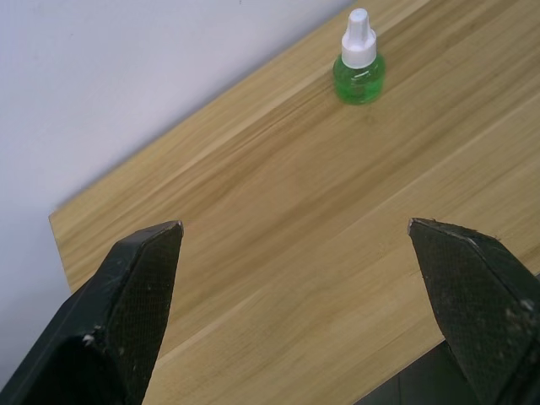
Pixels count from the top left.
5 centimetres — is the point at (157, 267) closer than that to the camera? No
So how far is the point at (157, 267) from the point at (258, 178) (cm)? Approximately 25.1 centimetres
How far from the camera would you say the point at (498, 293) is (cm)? Approximately 6.4 centimetres
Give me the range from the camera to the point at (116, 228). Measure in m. Approximately 0.361 metres
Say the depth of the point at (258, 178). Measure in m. Approximately 0.327 metres
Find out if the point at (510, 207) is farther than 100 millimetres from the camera Yes
